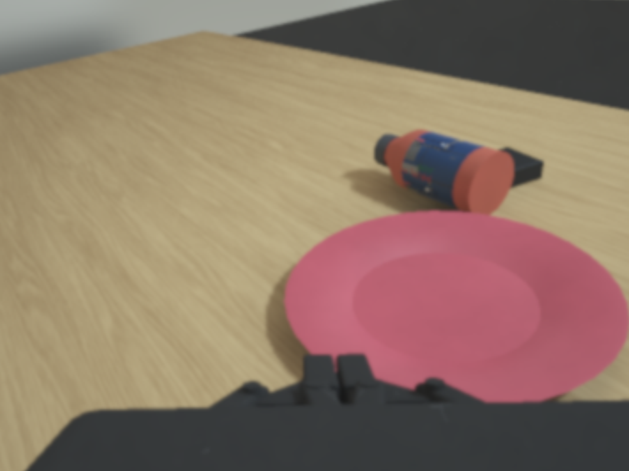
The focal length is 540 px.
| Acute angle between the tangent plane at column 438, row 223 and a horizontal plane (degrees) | 12 |
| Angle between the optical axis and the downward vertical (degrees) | 60 |
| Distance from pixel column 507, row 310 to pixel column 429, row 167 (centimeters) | 15 |
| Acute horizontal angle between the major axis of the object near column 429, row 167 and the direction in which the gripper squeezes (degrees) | 55 |
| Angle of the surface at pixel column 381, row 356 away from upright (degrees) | 72 |
